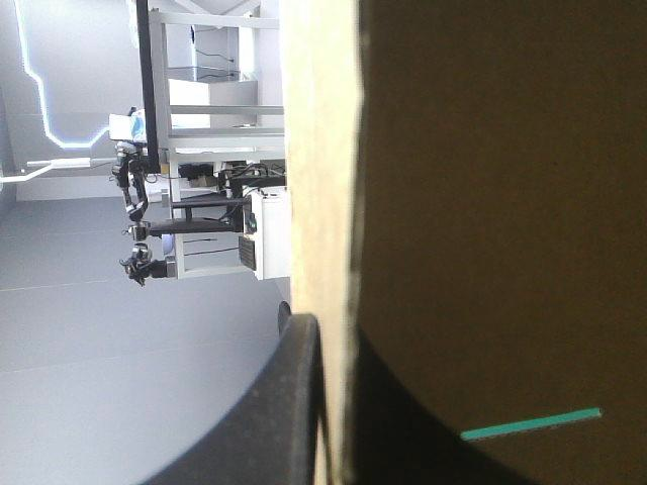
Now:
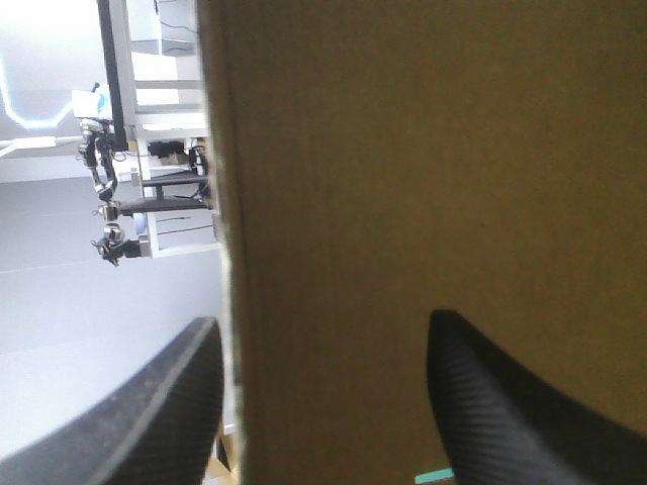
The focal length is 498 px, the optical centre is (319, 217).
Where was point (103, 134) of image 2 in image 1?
[136, 157]
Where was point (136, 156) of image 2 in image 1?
[168, 178]
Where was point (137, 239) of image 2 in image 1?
[164, 260]
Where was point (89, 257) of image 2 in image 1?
[114, 276]
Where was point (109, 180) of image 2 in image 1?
[140, 201]
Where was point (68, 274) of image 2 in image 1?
[95, 292]
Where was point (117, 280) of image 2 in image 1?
[143, 299]
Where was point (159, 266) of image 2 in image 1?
[184, 286]
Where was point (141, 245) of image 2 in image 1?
[167, 265]
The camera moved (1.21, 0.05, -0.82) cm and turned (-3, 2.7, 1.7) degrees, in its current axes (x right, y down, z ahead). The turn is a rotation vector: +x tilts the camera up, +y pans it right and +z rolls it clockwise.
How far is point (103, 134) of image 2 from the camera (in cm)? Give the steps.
Same point in image 1: (136, 157)
Lens distortion: small
With the camera's turn undone = (136, 157) rotated by (3, -2.7, -1.7) degrees = (105, 135)
Disparity in x = 105 - 103 = 2 px, too small to triangulate
Depth by eye ≈ 245.1 cm
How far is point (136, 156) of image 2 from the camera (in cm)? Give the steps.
Same point in image 1: (168, 178)
Lens distortion: small
With the camera's turn undone = (168, 178) rotated by (3, -2.7, -1.7) degrees = (140, 156)
Disparity in x = 140 - 136 = 4 px, too small to triangulate
Depth by eye ≈ 258.3 cm
